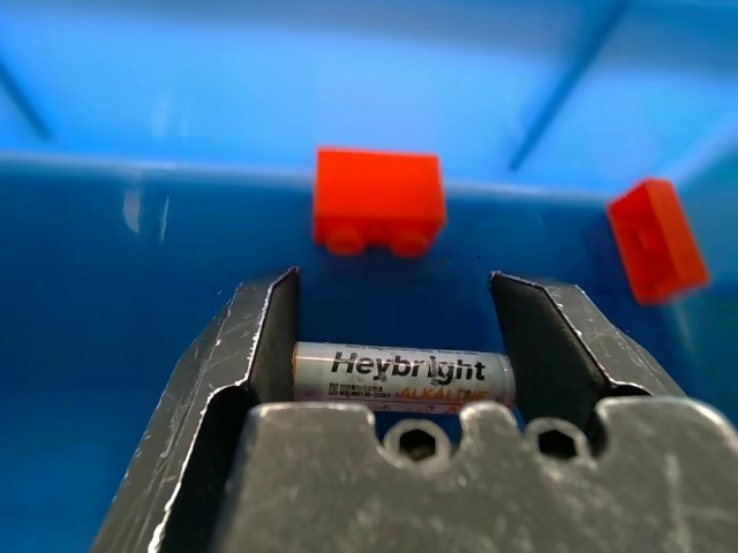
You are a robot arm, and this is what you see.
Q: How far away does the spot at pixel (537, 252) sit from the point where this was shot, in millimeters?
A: 126
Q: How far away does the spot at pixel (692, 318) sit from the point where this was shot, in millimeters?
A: 123
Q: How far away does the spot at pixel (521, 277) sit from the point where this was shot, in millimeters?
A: 98
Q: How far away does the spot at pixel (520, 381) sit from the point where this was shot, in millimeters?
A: 93
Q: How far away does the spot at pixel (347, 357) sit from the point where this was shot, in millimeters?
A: 95
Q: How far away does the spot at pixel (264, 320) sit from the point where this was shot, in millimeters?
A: 74
